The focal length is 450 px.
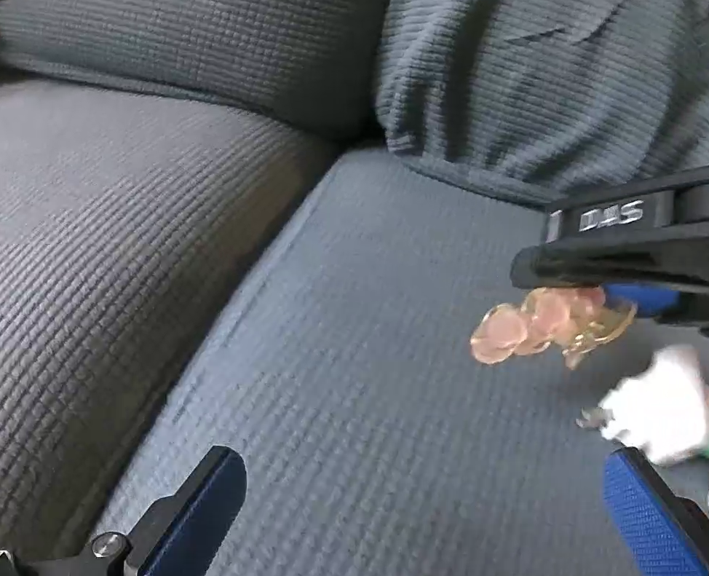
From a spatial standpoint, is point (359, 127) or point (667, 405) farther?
point (359, 127)

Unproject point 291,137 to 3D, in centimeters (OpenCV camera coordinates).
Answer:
(-5.4, -12.4, 35.5)

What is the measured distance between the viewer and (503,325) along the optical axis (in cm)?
18.5

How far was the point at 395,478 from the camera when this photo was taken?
0.19 meters

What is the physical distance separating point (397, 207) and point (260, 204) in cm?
10.5

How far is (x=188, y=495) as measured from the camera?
89 mm

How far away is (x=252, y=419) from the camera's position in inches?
8.08

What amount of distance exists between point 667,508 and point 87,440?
22.7 centimetres

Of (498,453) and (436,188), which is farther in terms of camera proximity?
(436,188)

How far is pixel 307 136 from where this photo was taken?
0.36 m

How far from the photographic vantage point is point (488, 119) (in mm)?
295

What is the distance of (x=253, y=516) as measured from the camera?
172 mm

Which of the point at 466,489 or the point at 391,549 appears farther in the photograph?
the point at 466,489

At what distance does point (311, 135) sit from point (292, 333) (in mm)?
188

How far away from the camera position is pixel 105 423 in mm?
191

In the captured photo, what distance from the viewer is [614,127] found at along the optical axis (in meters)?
0.26

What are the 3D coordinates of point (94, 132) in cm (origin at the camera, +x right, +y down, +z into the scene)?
(-22.1, -13.1, 31.5)

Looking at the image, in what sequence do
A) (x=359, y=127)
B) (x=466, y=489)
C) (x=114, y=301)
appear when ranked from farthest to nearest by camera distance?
(x=359, y=127)
(x=114, y=301)
(x=466, y=489)

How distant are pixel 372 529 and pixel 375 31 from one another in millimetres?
330

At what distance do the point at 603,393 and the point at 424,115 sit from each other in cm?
22.8

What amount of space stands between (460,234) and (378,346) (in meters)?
0.13

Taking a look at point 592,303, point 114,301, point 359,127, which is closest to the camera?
point 592,303

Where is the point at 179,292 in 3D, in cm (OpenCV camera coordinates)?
(-10.3, 0.1, 25.0)
